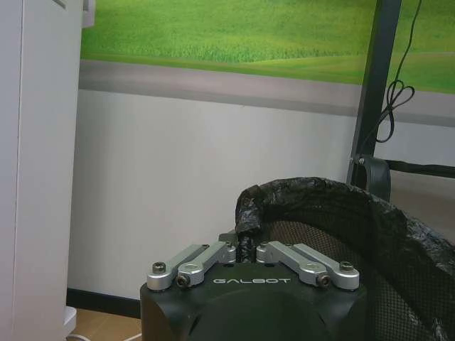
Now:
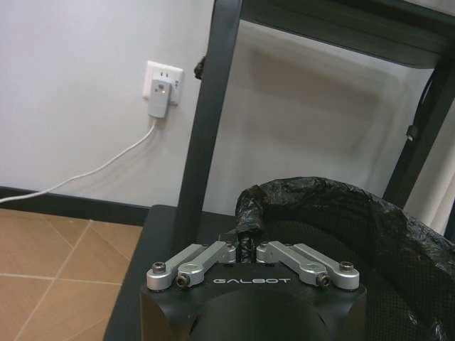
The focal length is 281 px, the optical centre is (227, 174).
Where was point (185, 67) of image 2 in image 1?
hidden
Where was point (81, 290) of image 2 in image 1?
out of view
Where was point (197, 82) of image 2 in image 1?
hidden
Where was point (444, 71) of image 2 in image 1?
out of view
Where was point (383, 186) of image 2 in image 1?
out of view
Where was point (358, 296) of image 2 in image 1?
on the gripper
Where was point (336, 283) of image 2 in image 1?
on the gripper
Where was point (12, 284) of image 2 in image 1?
out of view
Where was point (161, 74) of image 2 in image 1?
hidden
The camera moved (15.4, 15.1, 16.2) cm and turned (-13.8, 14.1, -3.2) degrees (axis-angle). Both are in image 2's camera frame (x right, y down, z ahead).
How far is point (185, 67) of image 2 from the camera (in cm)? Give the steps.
Match in image 1: hidden, so can't triangulate
Estimated depth ≈ 66.8 cm
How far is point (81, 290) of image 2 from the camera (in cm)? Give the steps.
Match in image 1: out of view, so can't triangulate
Estimated depth ≈ 53.4 cm
